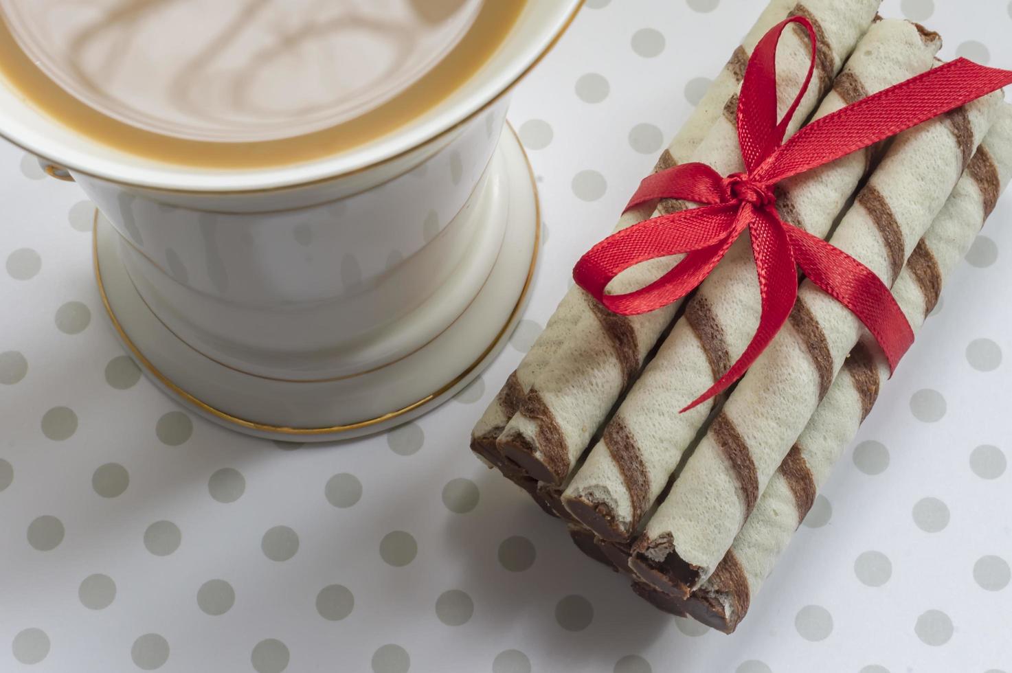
does pixel [992, 266] sit closer to the lens than the wafer roll at [725, 311] does
True or false?
Answer: False
Would the ribbon tail at [769, 294] be more than 20cm from the camera in this shot? True or false?
Answer: True
From the camera, how far is pixel [79, 493]?
Answer: About 32.3cm
Work out how far pixel [91, 410] is from the camera's viewpoint.
Answer: About 32.9cm
What distance is pixel [855, 206] from the camera at?
Answer: About 30.2cm
Q: distance between pixel [79, 493] and the wafer roll at [725, 311]?
Answer: About 14.1cm
